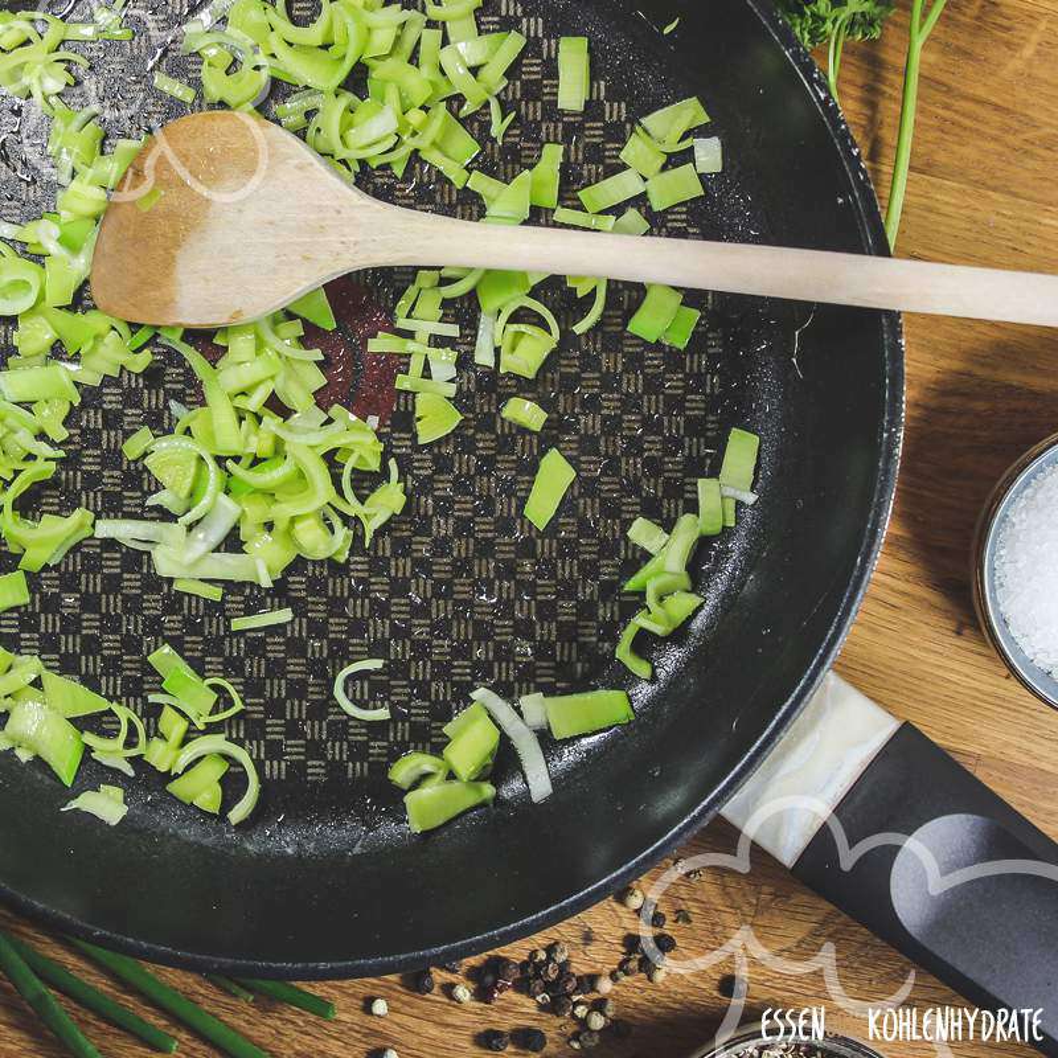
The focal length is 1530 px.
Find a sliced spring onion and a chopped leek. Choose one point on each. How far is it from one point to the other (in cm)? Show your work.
Sliced spring onion: at (520, 743), depth ≈ 43.3 cm
Chopped leek: at (587, 712), depth ≈ 43.2 cm
Offset across the image ≈ 2.1 cm
Depth offset = 43.3 - 43.2 = 0.1 cm
Distance = √(offset across the image² + depth offset²) = √(2.1² + 0.1²) = 2.1 cm
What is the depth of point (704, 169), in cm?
43.4
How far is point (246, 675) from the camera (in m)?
0.436
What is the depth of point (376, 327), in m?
0.435
